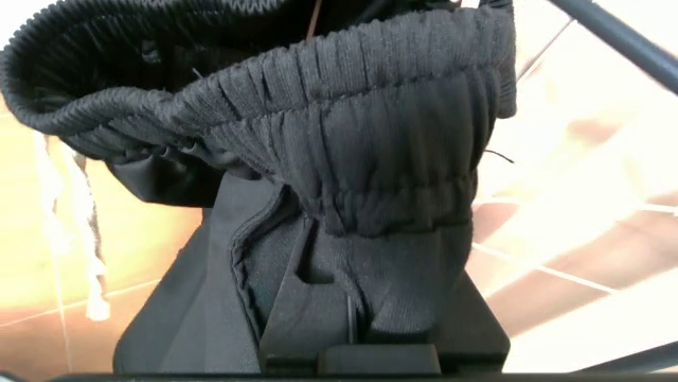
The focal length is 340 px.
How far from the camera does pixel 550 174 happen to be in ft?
2.125

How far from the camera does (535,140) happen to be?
66.7 cm

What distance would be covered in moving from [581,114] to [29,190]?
5.080ft

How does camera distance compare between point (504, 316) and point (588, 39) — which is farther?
point (504, 316)

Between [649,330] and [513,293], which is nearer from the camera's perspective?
[649,330]

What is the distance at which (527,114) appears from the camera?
0.667m

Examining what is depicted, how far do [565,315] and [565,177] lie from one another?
0.276m

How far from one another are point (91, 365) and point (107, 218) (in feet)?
1.585

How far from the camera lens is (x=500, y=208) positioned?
746 mm

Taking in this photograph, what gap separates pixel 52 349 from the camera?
3.056 ft

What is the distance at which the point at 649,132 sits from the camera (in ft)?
1.702

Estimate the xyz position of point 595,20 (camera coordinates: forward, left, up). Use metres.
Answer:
(0.408, -0.319, 0.211)

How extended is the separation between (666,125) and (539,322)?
0.434 metres

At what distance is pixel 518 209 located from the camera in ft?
2.314

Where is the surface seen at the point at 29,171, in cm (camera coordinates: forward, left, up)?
(114.1, 103.7, 7.5)

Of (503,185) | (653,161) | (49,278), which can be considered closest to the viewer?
(653,161)

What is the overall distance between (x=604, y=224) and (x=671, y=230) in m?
0.088

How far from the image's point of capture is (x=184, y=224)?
52.90 inches

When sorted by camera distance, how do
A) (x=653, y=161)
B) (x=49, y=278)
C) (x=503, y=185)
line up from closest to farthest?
1. (x=653, y=161)
2. (x=503, y=185)
3. (x=49, y=278)

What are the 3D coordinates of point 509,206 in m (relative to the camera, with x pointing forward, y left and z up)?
(0.726, -0.373, -0.028)

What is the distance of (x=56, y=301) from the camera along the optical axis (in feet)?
3.254

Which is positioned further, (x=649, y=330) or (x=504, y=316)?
(x=504, y=316)

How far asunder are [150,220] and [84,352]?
480 millimetres
